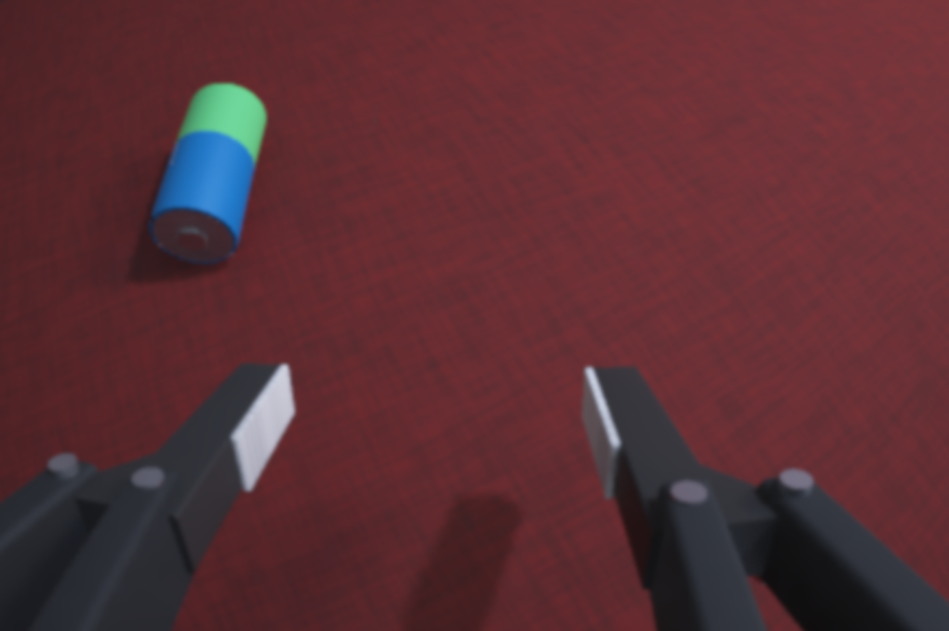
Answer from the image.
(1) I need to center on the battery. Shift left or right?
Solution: Left.
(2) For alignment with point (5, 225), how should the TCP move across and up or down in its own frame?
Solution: Left 15.9 cm; up 2.1 cm.
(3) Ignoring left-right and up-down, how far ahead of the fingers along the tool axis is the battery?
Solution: 5.1 cm.
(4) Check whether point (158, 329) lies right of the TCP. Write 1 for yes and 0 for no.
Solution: 0
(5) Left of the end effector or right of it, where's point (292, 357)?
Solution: Left.
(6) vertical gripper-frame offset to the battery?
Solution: Up 3.6 cm.
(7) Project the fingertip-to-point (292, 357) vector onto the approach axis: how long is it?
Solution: 3.7 cm.
